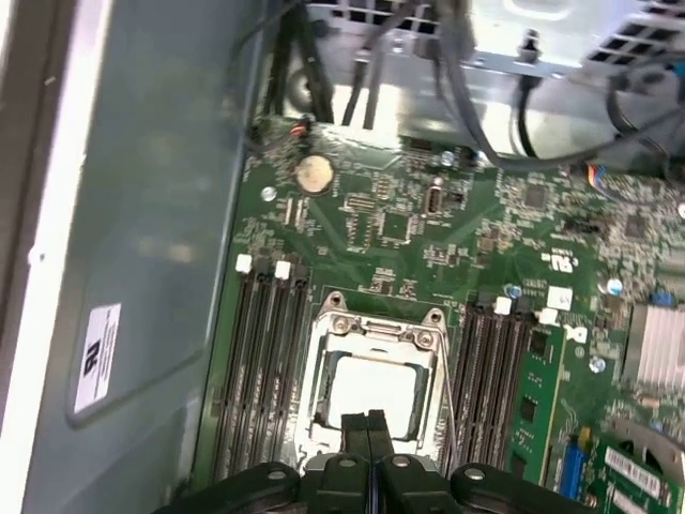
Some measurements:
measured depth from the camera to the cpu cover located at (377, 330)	22.8 centimeters
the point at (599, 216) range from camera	23.4 centimeters
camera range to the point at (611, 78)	25.0 centimeters
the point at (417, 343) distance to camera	22.7 centimeters
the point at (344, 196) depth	23.6 centimeters
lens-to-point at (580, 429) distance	23.2 centimeters
